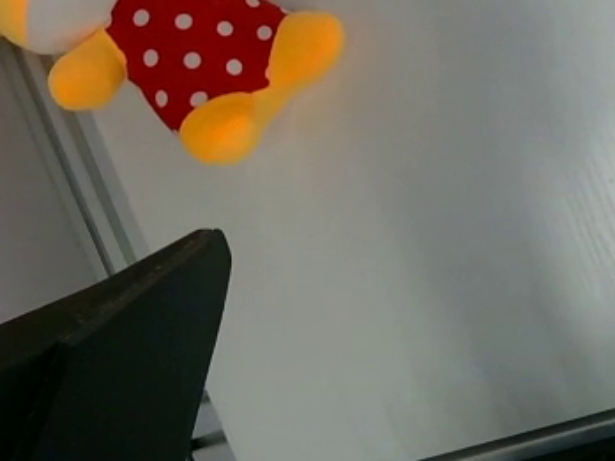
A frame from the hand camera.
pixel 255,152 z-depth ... 0.408 m.
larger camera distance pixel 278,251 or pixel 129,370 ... Pixel 278,251.
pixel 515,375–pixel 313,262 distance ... 0.133 m.
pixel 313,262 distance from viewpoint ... 0.414 m.
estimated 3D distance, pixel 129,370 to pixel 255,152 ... 0.306 m.
